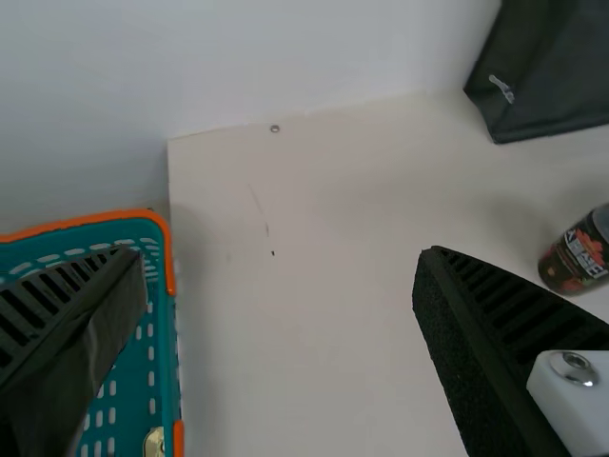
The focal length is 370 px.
is the bottle located at (579,252) more distant from the lens than pixel (241,132) Answer: No.
Report the depth value at pixel (540,205). Answer: 50.4 cm.
Pixel (491,215) — depth? Answer: 49.9 cm.
Which is nearer to the camera, would you say: pixel (488,358) or pixel (343,437)? Answer: Pixel (488,358).
At what distance from the camera does pixel (374,354) appear? Answer: 41.7 cm.
Tell me the distance between the camera and pixel (107,130). Answer: 52.5 cm.
